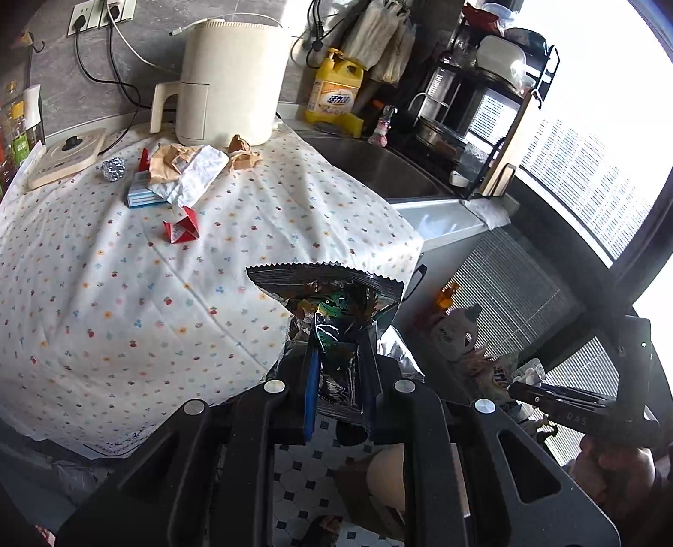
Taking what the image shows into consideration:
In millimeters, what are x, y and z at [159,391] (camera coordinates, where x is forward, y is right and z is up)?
(240, -212, -142)

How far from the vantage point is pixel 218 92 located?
0.342m

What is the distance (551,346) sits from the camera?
2.166 ft

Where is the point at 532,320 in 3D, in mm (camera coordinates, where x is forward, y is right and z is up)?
(723, 679, -165)

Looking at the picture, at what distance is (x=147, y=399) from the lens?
9.15 inches

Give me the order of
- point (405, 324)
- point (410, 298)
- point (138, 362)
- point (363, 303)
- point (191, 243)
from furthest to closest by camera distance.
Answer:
1. point (405, 324)
2. point (410, 298)
3. point (191, 243)
4. point (138, 362)
5. point (363, 303)

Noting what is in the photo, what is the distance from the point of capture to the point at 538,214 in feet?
2.085

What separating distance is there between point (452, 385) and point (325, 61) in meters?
1.199

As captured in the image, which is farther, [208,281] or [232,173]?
[232,173]

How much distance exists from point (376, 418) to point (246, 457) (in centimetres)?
3.6

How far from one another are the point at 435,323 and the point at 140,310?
0.970 meters

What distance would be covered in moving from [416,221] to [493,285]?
0.582m

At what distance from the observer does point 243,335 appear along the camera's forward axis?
277mm

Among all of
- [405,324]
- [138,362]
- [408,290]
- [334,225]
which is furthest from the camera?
[405,324]

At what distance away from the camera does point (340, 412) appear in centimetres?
9.1

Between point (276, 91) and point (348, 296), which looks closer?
point (348, 296)

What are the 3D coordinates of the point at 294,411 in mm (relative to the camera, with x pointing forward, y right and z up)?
(65, -12, -38)

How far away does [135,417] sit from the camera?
0.760ft

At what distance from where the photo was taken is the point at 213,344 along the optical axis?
25.1 cm

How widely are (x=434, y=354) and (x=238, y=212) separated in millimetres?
903

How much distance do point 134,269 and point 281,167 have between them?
304 millimetres

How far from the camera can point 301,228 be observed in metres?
0.331

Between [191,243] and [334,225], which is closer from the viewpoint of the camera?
[191,243]
